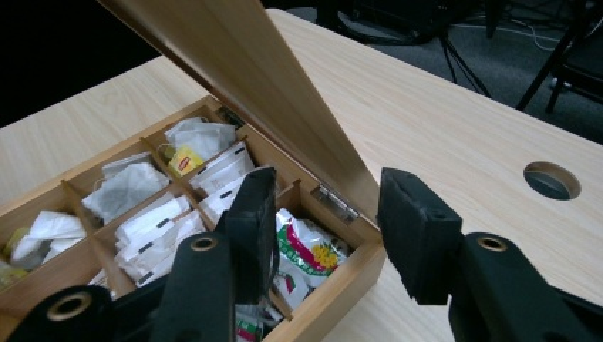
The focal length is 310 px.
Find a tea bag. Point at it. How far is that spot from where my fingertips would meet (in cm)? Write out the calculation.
Where the fingertips would meet: pixel (325, 188), depth ~ 11.2 cm
Tea bag: pixel (138, 181), depth ~ 25.8 cm
Forward = object depth - fingertip depth = 25.8 - 11.2 = 14.6 cm
Right of the fingertips ~ -14.5 cm
Down from the fingertips ~ 0.3 cm
Total distance = sqrt(forward**2 + right**2 + down**2) = sqrt(14.6**2 + (-14.5)**2 + 0.3**2) = 20.6 cm
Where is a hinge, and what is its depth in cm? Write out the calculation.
Position in the image: (323, 194)
Opposite edges: (317, 188), (353, 219)
Apparent size = sqrt((353 - 317)**2 + (219 - 188)**2) = 48 px
Real size ~ 3.5 cm
Depth = focal length * real size / apparent size = 310 * 3.5 / 48 = 22.6 cm
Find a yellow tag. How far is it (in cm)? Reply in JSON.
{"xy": [185, 160], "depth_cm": 27.7}
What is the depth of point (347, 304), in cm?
22.4
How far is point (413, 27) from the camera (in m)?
1.624
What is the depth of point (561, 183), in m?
0.321
